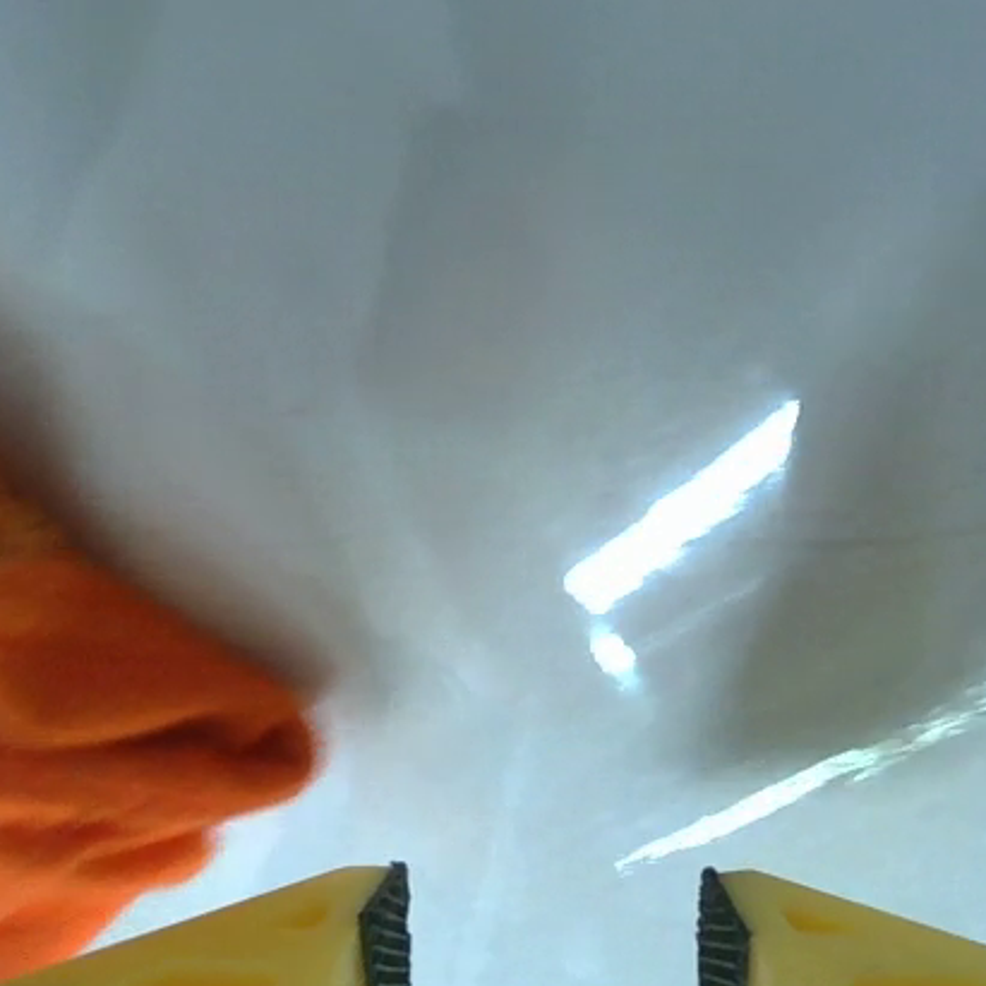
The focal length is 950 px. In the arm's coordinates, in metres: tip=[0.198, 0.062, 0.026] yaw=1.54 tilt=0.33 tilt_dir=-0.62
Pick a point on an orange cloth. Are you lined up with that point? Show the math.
Orange cloth: pixel (70, 773)
Spot straight below the gripper: (585, 766)
Gap right in the picture ≈ -0.052 m
Gap up in the picture ≈ 0.005 m
Picture right, in the arm's axes = (cos(yaw), sin(yaw)) = (cos(1.54), sin(1.54)) = (0.031, 1.000)
Picture up, in the arm's axes = (-sin(yaw), cos(yaw)) = (-1.000, 0.031)
Move = gap right × picture right + gap up × picture up = -0.052 × (0.031, 1.000) + 0.005 × (-1.000, 0.031) = (-0.007, -0.052) m
Goal = tip + move = (0.198, 0.062) + (-0.007, -0.052) = (0.191, 0.010) m
Distance to move = √((-0.007)² + (-0.052)²) = 0.052 m
Lined up (within 0.02 m)? 0.052 ≥ 0.02, so no
